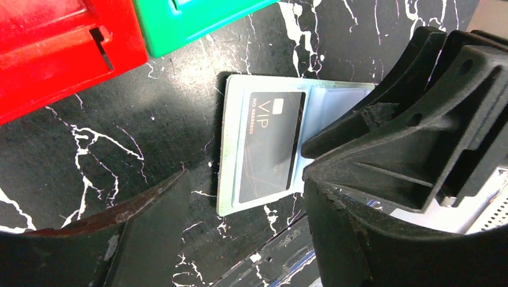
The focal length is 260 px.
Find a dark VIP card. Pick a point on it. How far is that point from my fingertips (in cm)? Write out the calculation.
Where the fingertips would meet: at (245, 176), depth: about 14.9 cm
Dark VIP card: at (275, 107), depth: about 18.8 cm
Forward = object depth - fingertip depth = 18.8 - 14.9 = 3.9 cm
Right of the fingertips: about 2.1 cm
Down from the fingertips: about -4.5 cm
Distance = sqrt(forward^2 + right^2 + down^2) = sqrt(3.9^2 + 2.1^2 + (-4.5)^2) = 6.3 cm
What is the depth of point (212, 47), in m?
0.16
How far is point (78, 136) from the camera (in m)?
0.14
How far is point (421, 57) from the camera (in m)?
0.17
